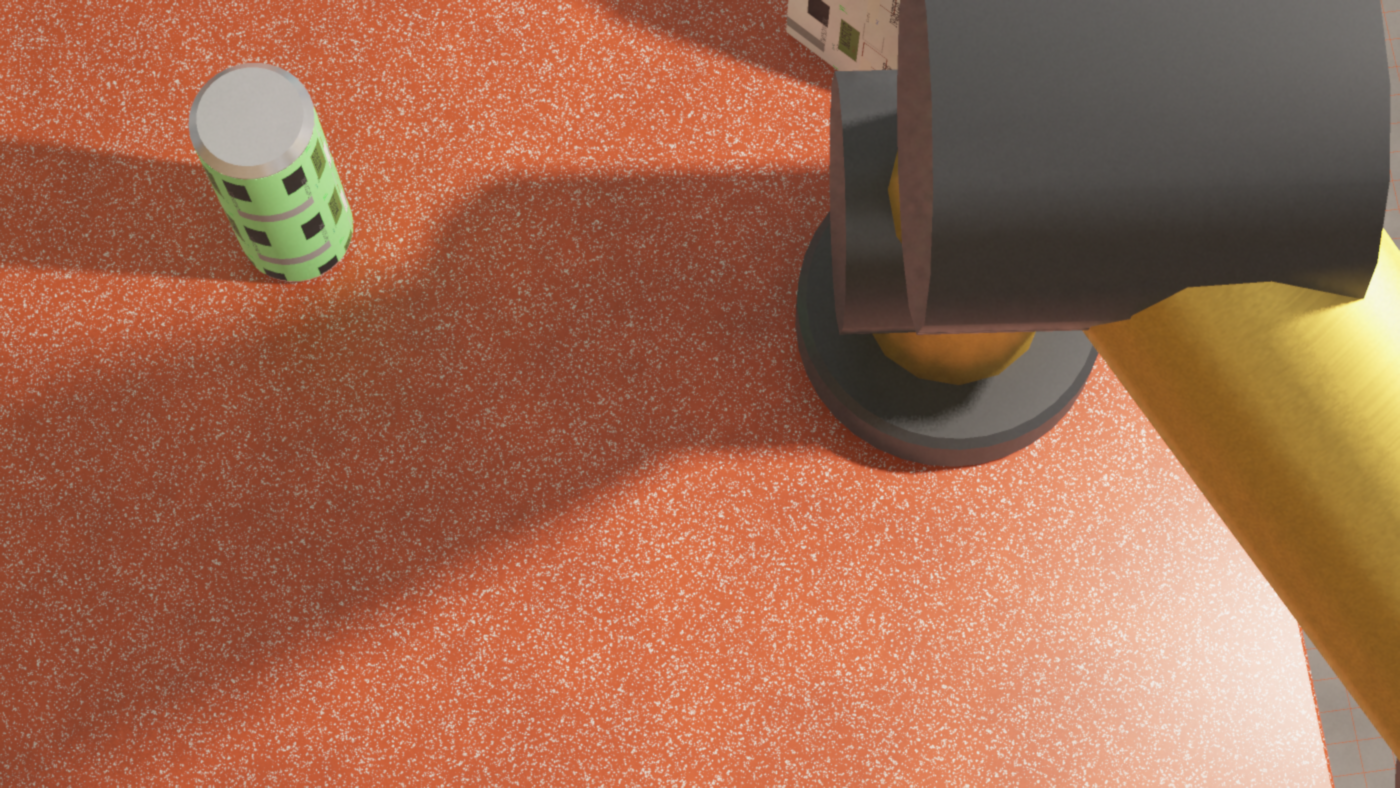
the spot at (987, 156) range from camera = 656 millimetres.
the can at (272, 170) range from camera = 1090 millimetres.
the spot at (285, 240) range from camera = 1160 millimetres.
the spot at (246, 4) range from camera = 1257 millimetres.
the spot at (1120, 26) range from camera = 660 millimetres.
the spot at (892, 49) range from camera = 1181 millimetres.
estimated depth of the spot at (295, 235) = 1157 millimetres.
